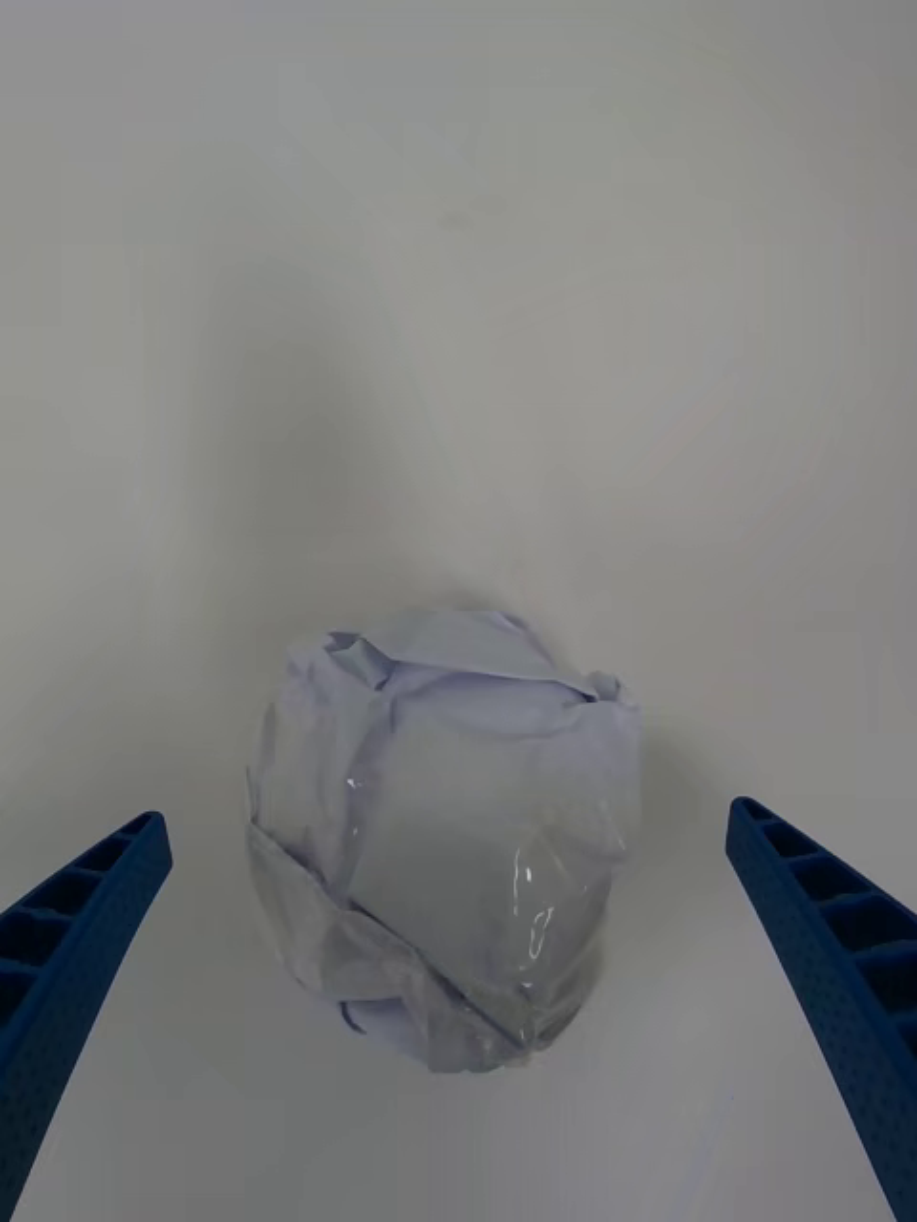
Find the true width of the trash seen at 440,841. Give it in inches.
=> about 2.5 inches
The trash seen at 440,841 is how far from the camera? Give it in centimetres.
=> about 11.4 centimetres
